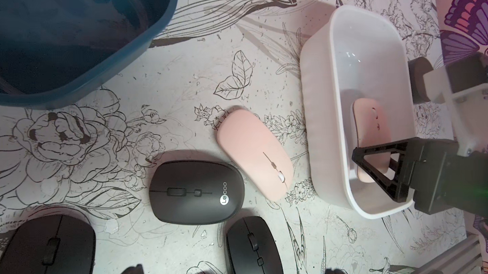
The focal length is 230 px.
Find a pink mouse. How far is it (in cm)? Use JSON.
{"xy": [251, 145], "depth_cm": 25.0}
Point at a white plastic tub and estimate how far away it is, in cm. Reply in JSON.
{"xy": [353, 57], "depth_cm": 36.0}
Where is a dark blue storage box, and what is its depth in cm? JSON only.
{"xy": [35, 25], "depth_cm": 18.7}
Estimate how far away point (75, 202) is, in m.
0.192
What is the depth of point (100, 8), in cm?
21.0
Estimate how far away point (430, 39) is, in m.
0.517
